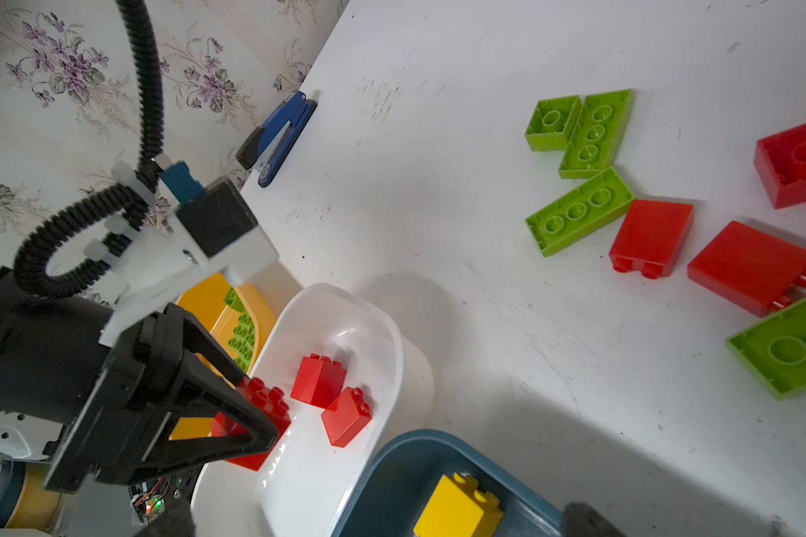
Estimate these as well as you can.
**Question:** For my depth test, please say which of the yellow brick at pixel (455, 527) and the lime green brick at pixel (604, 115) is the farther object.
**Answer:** lime green brick

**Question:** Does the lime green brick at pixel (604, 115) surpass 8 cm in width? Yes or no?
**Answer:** no

